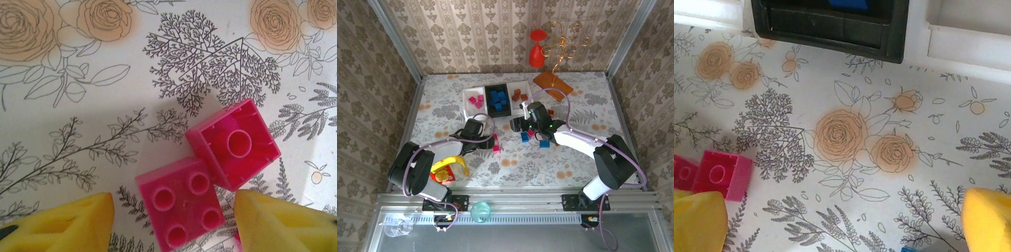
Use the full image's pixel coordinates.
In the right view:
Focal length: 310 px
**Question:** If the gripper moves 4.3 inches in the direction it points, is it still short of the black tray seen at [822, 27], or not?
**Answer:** yes

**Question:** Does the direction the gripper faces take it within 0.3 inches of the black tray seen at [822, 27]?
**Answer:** no

